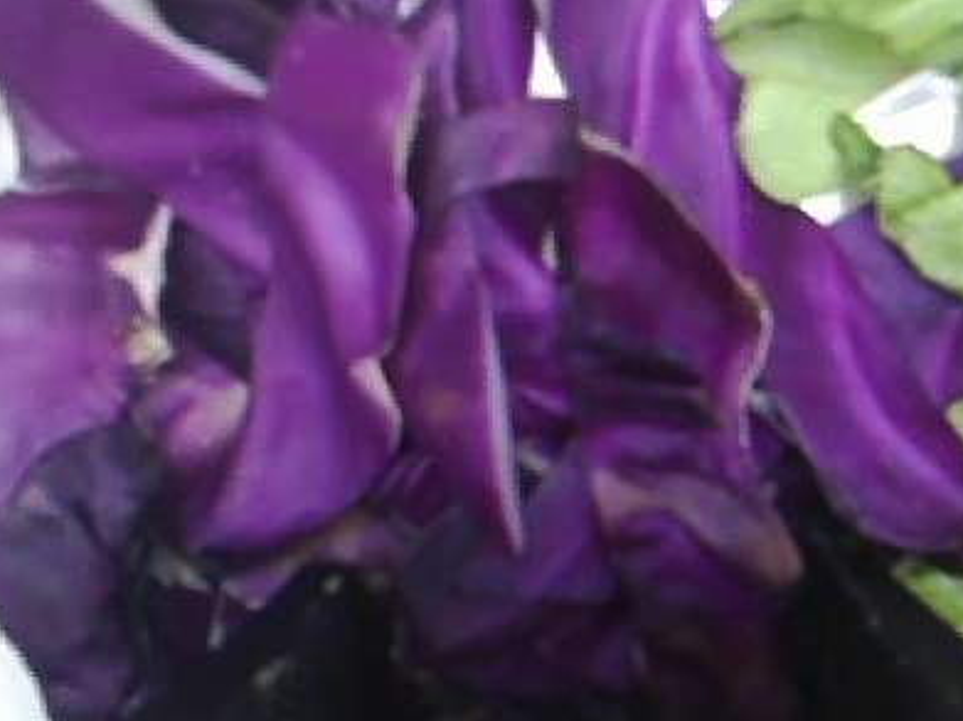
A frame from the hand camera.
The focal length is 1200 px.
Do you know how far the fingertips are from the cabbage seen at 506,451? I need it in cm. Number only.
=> 2.5
